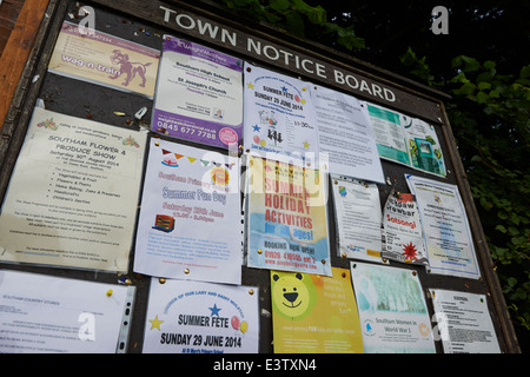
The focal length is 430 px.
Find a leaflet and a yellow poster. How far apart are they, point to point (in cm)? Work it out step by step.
Leaflet: pixel (190, 216), depth ~ 85.9 cm
Yellow poster: pixel (105, 60), depth ~ 89.4 cm
Difference across the image ~ 36.8 cm
Depth difference = 89.4 - 85.9 = 3.5 cm
Straight-line distance = sqrt(difference across the image**2 + depth difference**2) = sqrt(36.8**2 + 3.5**2) = 37.0 cm
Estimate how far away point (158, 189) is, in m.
0.85
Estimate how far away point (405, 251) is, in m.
1.06
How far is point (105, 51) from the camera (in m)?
0.90
